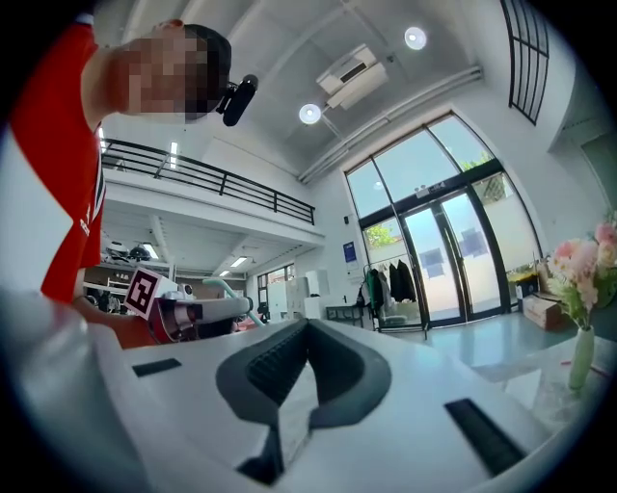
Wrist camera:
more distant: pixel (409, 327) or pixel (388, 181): Pixel (388, 181)
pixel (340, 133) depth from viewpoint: 11.6 feet
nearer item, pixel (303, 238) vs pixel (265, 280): Pixel (303, 238)
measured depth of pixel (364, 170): 12.1 feet
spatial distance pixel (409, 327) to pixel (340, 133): 16.9 feet
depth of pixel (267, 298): 19.1 feet
